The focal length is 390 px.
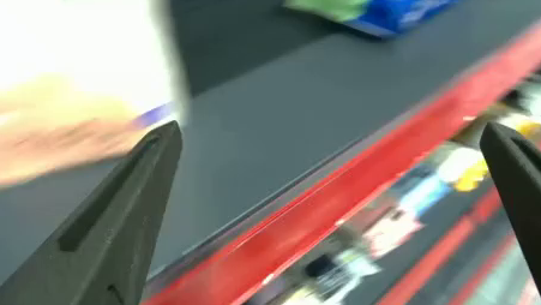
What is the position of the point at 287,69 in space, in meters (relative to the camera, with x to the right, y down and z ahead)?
(0.018, -0.079, 0.365)

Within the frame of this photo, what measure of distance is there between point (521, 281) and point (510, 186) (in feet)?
4.28

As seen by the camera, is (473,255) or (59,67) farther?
(473,255)

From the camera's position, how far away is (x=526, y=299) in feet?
3.23

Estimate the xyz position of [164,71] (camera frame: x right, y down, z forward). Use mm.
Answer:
(-70, -55, 270)

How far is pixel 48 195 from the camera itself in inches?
10.78

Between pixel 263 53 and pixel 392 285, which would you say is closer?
pixel 263 53

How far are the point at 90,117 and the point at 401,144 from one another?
0.22m

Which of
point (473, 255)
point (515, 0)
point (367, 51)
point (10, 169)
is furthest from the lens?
point (473, 255)

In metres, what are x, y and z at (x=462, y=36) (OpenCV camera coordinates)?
(0.202, -0.122, 0.388)

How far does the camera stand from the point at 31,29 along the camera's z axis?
0.22m

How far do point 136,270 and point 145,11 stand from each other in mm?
186

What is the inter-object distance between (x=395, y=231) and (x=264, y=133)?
1.573ft

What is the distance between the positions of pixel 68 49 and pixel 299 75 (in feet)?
0.62

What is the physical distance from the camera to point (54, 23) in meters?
0.22

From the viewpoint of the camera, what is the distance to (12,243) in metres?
0.25

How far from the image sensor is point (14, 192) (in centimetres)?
27.8

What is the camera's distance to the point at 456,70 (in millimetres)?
343

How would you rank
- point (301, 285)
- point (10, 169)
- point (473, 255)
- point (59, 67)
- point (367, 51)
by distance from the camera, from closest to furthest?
point (59, 67) → point (10, 169) → point (367, 51) → point (301, 285) → point (473, 255)

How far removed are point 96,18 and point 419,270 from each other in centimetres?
65.7

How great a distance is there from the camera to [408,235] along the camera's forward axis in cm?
70.0

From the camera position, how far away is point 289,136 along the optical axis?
0.30 m

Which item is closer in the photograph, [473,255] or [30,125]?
[30,125]
